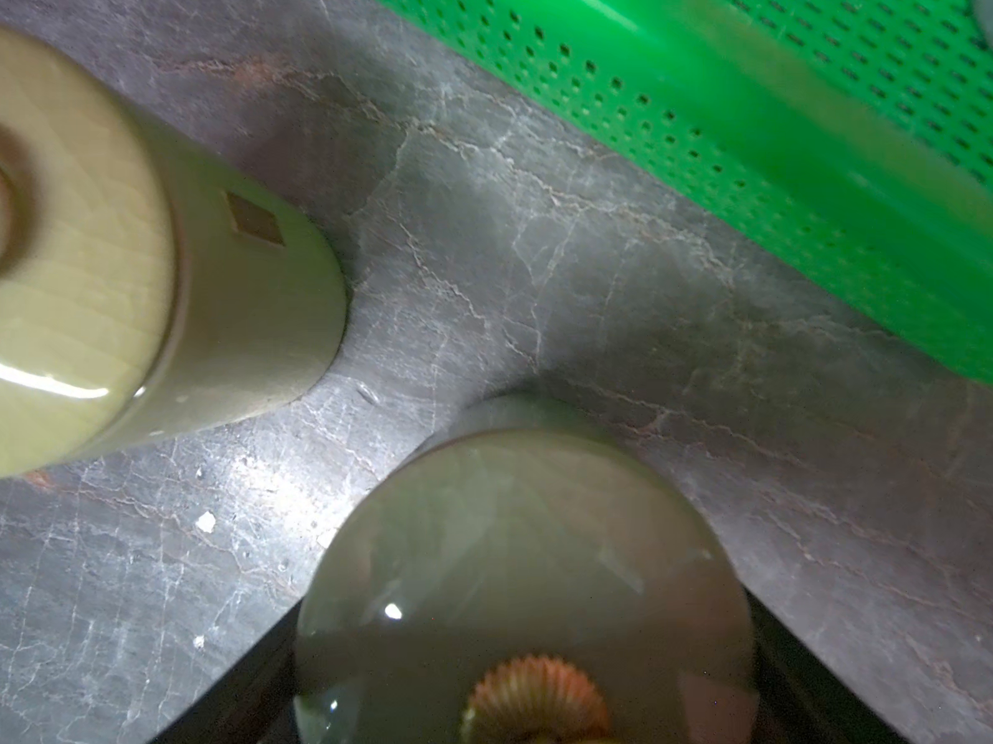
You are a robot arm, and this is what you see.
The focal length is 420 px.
> How far should the hand move laterally to line up with the tan tea canister at (138, 291) in cm? Just the number. Use signs: + is right.
-6.9
> How far must you still advance to be level with the tan tea canister at (138, 291) in cm? Just the number.
1.0
> If I want the jaws centered on the tan tea canister at (138, 291) vertically in the wrist view, how far up or down do I go in cm? Just the number. Count up as positive.
6.5
> What left-right shift would put the TCP in line with the green basket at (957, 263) in cm? Just the number. Count right as positive.
6.6
> Give me the range from the camera to the green basket. In cm, please. Just the number.
6.3
